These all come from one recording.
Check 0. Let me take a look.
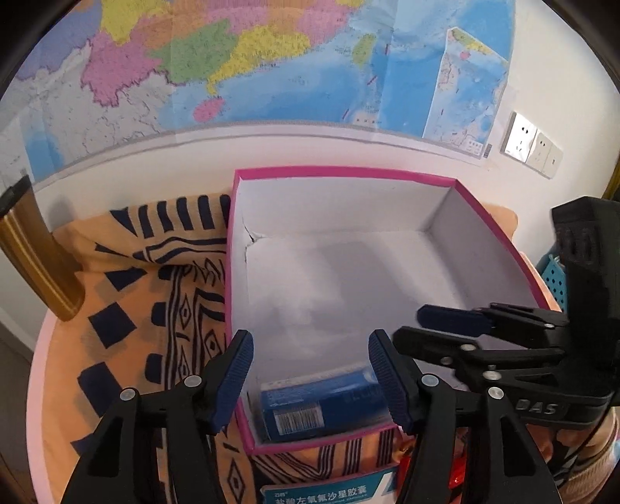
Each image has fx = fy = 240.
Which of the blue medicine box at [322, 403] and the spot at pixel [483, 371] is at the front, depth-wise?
the spot at pixel [483, 371]

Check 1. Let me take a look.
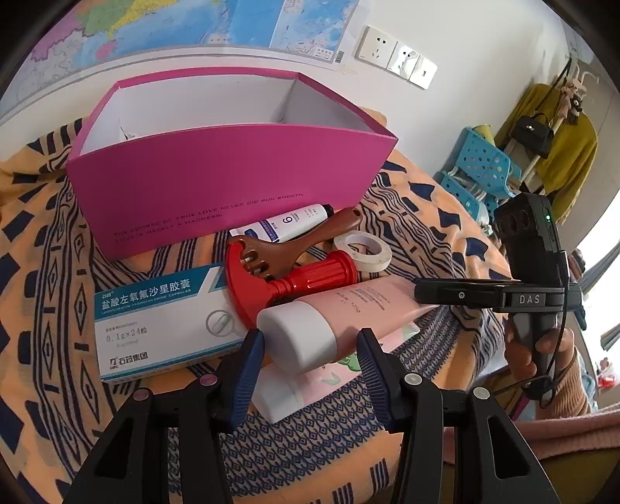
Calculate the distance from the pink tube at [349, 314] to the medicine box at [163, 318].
0.12 meters

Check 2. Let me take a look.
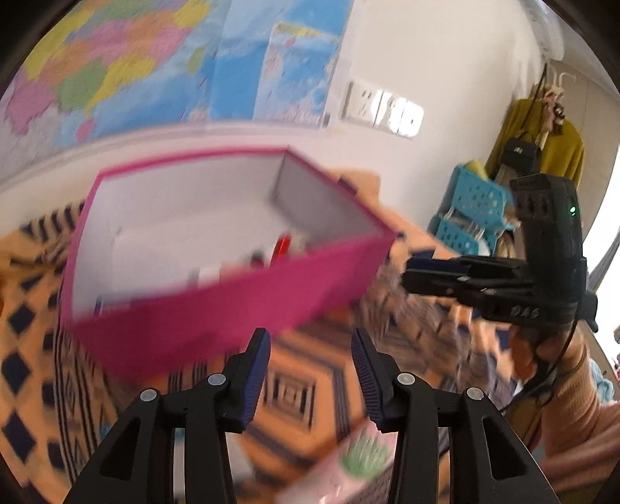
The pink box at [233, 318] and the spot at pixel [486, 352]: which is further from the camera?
the spot at pixel [486, 352]

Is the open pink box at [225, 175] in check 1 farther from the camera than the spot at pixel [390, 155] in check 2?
no

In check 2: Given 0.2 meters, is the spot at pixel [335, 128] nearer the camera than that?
no

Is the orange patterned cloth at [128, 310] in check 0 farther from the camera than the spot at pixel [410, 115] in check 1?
no

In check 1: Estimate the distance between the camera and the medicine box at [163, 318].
0.13 meters

